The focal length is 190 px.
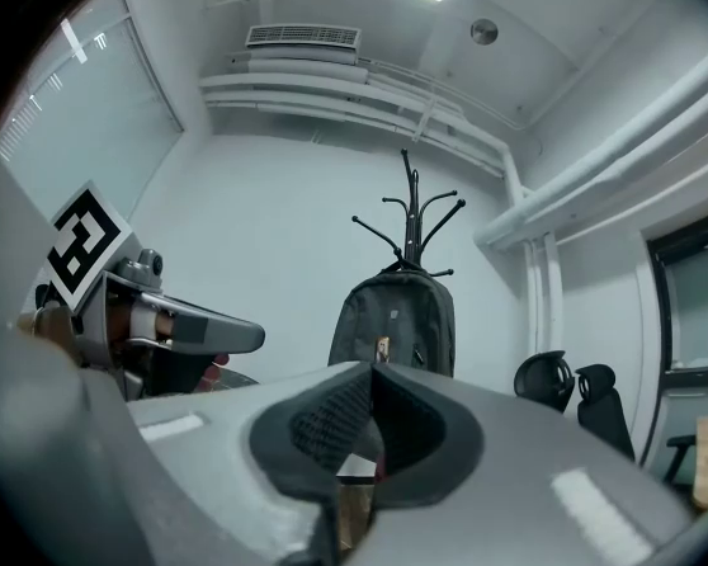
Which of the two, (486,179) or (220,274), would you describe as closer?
(220,274)

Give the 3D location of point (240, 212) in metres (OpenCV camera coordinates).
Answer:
(-0.822, -0.487, 1.227)

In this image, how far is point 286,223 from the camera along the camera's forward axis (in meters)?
1.251

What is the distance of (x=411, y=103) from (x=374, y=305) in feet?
4.952

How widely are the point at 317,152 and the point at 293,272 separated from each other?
1.033 meters

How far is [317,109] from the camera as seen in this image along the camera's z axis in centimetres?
118.1

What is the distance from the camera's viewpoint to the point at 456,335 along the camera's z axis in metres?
1.309

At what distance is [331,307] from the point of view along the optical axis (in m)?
1.191

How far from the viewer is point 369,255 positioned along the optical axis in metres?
1.284

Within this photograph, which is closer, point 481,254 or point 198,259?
point 198,259

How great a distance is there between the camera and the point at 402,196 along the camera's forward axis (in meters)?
1.419

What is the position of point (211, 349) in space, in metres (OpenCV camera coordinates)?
(-0.102, 0.049, 0.120)

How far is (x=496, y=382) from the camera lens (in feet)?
4.192

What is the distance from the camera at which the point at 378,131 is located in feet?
4.981

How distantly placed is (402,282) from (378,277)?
6.7 centimetres

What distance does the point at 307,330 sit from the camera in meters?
1.154

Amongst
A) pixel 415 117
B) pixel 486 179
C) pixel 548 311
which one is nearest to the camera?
pixel 548 311

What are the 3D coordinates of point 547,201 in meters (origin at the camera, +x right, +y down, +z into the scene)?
(1.160, -0.476, 0.758)

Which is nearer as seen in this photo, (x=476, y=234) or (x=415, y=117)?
(x=415, y=117)

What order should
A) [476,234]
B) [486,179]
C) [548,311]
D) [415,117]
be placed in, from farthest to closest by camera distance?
[486,179]
[476,234]
[415,117]
[548,311]

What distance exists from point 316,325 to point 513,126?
2420 mm

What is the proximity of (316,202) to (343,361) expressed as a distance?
1.162 m

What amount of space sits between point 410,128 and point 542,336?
6.268 ft
